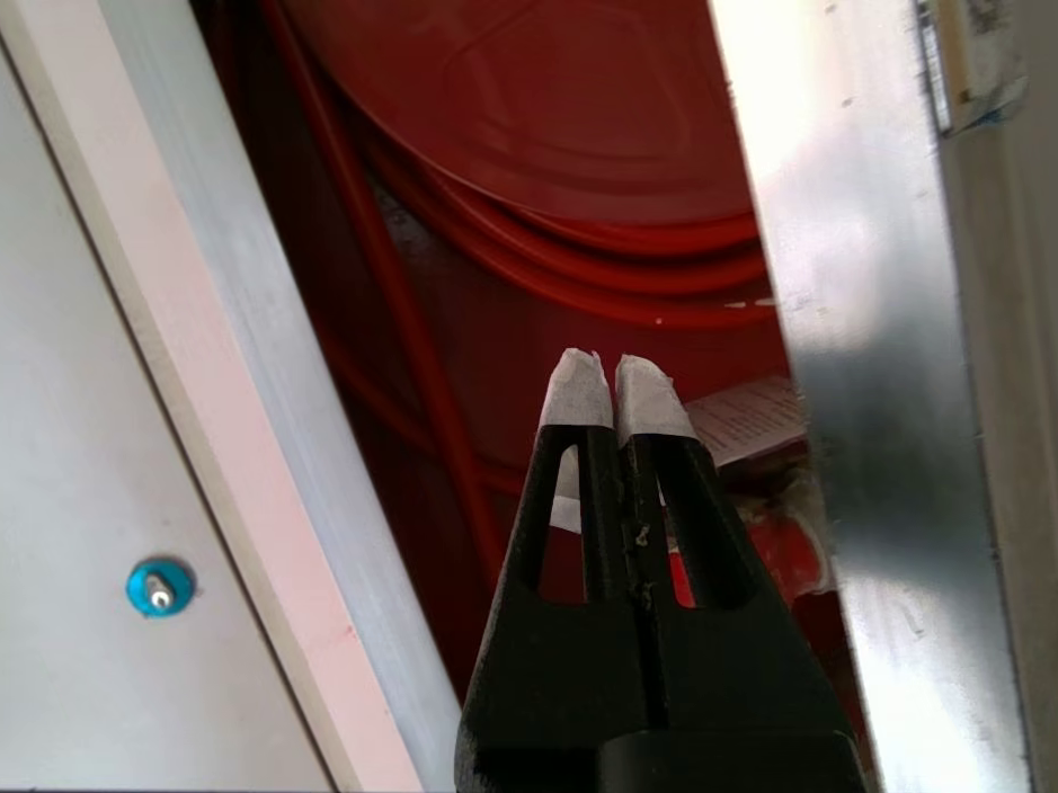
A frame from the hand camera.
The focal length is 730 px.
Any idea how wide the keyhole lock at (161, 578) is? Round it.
5 cm
